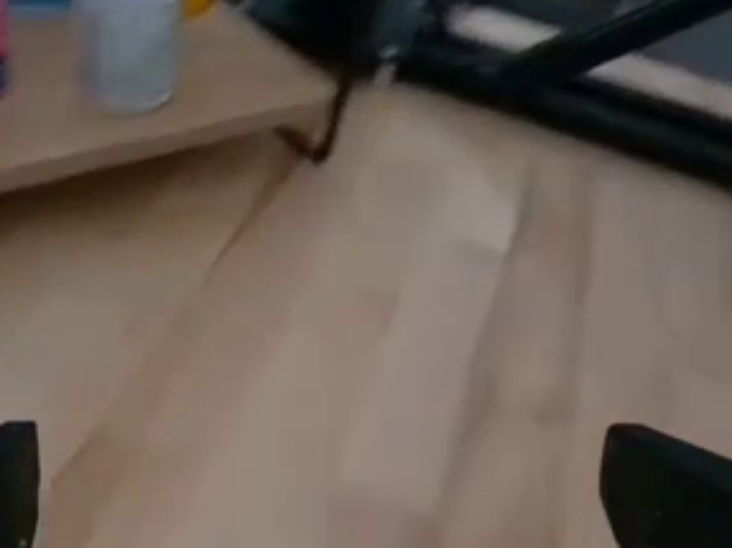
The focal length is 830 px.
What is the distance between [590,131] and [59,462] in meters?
0.441

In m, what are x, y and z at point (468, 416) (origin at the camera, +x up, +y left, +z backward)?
(-0.064, -0.044, -0.374)

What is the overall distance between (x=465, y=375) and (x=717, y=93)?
0.446 meters

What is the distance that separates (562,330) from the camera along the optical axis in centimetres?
43.9

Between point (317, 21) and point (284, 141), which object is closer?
point (284, 141)

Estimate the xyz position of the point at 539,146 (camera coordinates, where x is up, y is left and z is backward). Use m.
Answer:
(0.086, -0.115, -0.587)

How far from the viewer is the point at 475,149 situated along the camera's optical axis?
22.12 inches

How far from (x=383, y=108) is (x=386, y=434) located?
286 mm

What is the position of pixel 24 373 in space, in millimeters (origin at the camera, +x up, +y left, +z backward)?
(-41, 141, -323)

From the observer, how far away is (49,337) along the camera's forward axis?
34.1 centimetres

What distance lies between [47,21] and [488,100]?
304 mm

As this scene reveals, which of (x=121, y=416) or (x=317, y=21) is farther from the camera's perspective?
(x=317, y=21)

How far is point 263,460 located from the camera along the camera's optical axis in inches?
12.78

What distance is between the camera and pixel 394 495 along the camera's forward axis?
0.329 metres

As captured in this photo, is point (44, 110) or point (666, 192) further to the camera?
point (666, 192)

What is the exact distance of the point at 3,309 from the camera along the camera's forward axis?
1.137 feet

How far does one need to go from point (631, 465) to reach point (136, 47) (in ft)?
1.114

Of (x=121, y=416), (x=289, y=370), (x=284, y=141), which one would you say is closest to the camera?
(x=121, y=416)

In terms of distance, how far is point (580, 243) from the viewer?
50.6cm

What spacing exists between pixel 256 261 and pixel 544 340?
15.0 cm

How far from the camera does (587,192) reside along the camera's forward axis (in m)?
0.556

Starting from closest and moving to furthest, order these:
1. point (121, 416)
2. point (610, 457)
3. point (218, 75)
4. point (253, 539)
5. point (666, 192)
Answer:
point (610, 457), point (253, 539), point (121, 416), point (218, 75), point (666, 192)

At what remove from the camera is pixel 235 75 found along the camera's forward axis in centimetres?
46.4
